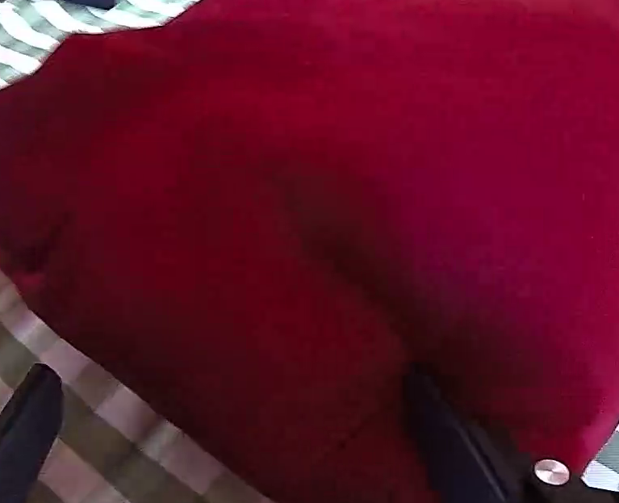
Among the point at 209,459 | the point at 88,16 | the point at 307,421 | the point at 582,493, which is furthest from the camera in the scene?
the point at 88,16

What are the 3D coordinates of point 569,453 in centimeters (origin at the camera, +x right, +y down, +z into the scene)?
(6.4, 4.8, 10.1)

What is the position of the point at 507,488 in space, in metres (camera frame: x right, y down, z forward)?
(0.035, 0.039, 0.073)

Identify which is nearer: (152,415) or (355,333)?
(355,333)

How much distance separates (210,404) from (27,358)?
0.084 meters

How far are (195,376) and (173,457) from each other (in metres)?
0.042

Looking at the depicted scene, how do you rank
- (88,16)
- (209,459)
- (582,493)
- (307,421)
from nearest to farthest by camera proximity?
(582,493) → (307,421) → (209,459) → (88,16)

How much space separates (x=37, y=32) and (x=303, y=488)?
35.6cm

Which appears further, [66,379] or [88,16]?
[88,16]

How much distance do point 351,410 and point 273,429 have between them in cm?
1.8

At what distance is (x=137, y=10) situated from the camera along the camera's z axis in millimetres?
334

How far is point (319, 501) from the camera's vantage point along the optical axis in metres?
0.106

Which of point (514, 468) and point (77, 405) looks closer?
point (514, 468)

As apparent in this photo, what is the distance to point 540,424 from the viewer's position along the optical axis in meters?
0.103

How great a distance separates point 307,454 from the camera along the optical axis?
10.6 cm

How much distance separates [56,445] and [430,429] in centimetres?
11.2

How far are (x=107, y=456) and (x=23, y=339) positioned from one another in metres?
0.056

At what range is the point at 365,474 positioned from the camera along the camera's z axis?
10.3 centimetres

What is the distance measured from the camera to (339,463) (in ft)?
0.344

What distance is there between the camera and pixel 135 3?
0.338 meters

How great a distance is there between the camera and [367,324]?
114mm

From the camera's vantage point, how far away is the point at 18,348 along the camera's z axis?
15.2 centimetres

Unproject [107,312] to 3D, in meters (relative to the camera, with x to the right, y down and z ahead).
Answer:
(-0.051, 0.016, 0.118)
